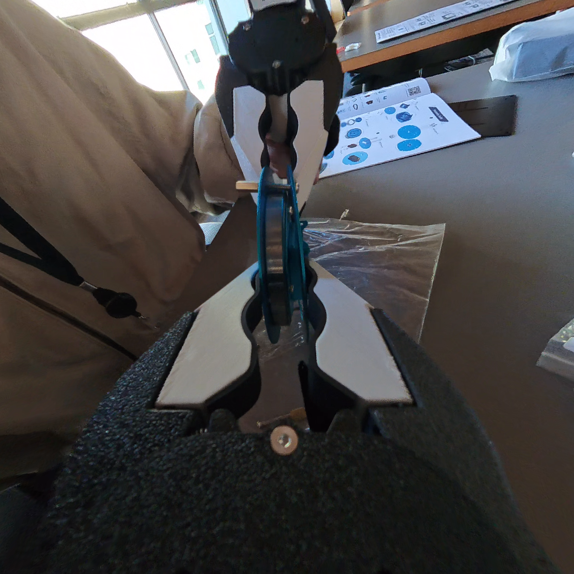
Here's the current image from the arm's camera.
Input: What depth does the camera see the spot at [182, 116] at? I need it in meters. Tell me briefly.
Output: 0.352 meters from the camera.
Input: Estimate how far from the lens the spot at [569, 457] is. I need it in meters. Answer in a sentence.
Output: That's 0.130 meters.
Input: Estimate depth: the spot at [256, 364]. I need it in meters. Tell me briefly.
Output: About 0.074 meters from the camera.
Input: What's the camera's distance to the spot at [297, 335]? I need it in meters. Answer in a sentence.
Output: It's about 0.222 meters away.
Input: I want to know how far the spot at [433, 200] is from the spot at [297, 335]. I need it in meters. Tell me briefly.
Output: Just about 0.228 meters.
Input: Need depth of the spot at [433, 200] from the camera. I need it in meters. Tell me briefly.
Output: 0.283 meters or so.
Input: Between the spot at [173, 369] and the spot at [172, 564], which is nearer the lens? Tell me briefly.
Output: The spot at [172, 564].
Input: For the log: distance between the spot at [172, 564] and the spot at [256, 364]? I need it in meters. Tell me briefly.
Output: Straight line: 0.042 meters.
